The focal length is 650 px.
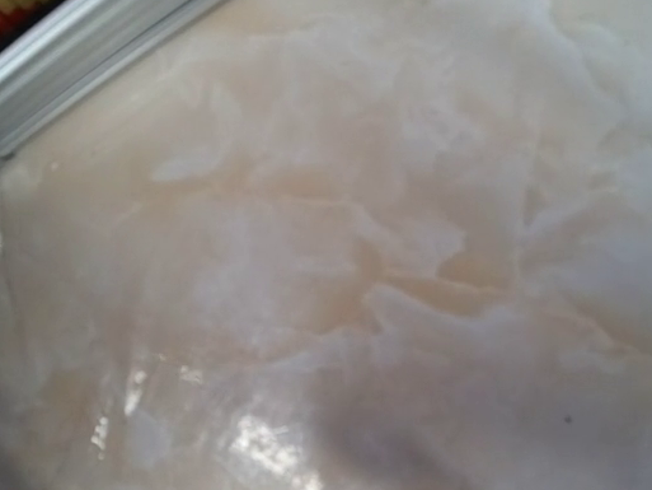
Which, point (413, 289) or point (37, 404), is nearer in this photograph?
point (413, 289)

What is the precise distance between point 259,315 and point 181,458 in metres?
0.04

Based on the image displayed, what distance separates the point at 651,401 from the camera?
0.12 m

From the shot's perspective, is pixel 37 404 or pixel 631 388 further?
pixel 37 404

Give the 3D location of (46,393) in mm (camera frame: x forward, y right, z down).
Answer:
(153, -71, 37)

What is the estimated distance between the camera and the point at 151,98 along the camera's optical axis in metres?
0.14

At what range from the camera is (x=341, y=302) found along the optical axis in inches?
5.39

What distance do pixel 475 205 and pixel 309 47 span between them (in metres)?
0.05

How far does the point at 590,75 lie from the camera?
12.5cm

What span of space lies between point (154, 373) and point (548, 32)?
0.12 metres

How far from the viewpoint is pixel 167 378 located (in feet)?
0.48

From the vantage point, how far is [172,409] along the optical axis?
0.15 metres

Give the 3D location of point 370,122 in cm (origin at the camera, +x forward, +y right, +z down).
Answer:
(13.4, 0.9, -2.5)

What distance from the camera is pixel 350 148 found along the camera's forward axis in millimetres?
136

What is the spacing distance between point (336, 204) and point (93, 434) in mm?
82

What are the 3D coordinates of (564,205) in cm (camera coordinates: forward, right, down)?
(12.7, 4.8, -0.8)

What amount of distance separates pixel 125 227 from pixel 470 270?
78 millimetres

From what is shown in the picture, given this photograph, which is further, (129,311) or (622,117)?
(129,311)

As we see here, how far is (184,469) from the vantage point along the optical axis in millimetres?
146

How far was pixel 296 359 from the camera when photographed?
139 millimetres

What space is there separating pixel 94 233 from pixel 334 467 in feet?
0.26
